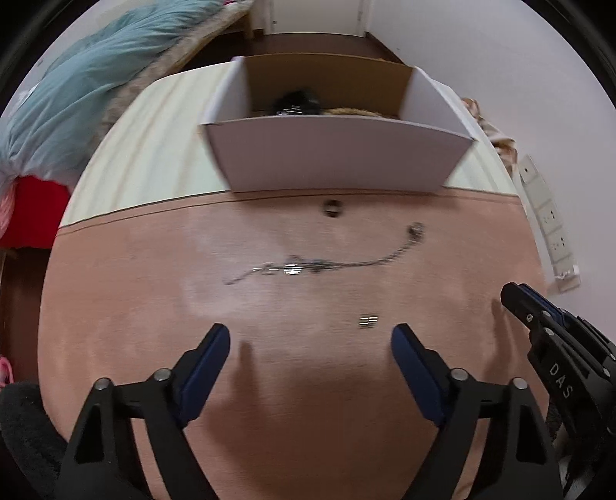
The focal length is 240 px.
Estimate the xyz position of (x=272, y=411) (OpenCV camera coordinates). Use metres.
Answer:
(-0.023, 0.091, 0.121)

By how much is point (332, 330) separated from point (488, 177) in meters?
0.244

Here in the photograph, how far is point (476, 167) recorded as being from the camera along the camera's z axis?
0.204 m

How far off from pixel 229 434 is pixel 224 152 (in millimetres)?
179

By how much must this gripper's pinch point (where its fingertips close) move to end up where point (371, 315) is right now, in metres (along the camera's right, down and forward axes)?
(0.040, 0.000, 0.015)

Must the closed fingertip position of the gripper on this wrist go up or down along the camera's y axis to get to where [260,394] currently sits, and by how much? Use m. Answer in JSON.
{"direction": "down", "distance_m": 0.046}

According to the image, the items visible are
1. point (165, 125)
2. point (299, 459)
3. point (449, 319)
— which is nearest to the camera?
point (299, 459)

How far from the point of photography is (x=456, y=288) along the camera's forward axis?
6.04 inches

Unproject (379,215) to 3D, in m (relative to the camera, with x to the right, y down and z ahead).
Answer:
(0.053, -0.035, 0.172)

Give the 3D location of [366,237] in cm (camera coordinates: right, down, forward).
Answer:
(4.1, -1.7, 16.5)

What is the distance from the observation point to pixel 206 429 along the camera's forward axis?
0.113 meters

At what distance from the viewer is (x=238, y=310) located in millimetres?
143

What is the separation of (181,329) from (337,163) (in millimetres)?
153

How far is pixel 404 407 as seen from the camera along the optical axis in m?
0.123

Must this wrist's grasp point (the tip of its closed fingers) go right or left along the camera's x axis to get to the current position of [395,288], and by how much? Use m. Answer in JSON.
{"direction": "right", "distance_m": 0.059}

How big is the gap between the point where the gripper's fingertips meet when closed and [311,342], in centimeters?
1.7

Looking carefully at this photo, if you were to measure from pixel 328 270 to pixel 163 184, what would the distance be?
0.167 m

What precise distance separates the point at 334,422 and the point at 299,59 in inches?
11.33

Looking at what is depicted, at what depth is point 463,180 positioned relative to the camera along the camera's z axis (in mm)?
194

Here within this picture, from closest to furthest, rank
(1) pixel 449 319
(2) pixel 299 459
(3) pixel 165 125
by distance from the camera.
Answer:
(2) pixel 299 459
(1) pixel 449 319
(3) pixel 165 125

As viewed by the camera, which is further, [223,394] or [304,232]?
[304,232]

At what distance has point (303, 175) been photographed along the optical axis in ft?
0.525

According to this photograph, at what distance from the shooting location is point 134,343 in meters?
0.129

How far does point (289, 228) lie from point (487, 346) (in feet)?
0.591

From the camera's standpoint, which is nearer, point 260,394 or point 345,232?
point 260,394

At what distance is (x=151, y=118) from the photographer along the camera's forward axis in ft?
0.718

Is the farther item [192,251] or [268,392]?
[192,251]
